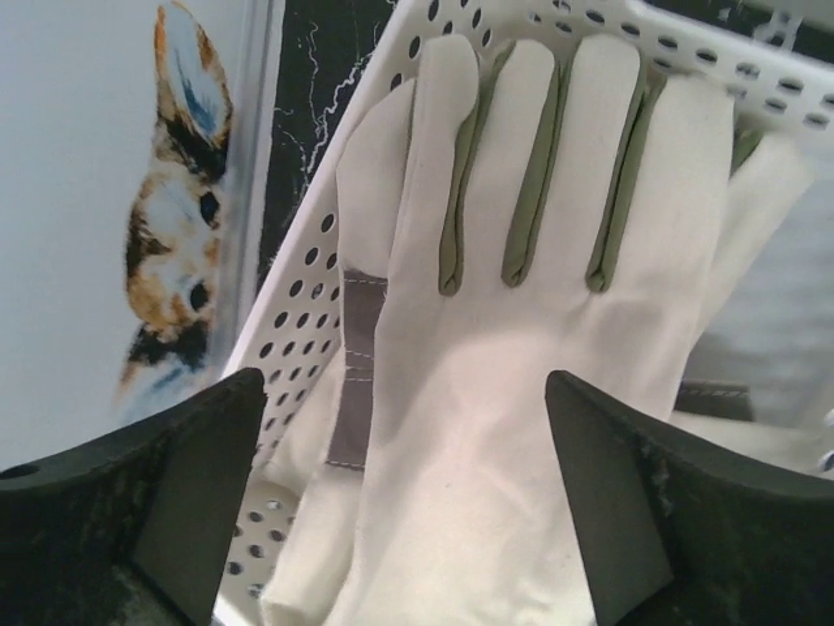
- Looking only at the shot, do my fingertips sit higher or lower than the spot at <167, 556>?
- The fingertips are higher in the shot.
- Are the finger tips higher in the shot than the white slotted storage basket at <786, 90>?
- No.
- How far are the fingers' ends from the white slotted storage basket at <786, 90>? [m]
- Close to 0.159 metres.
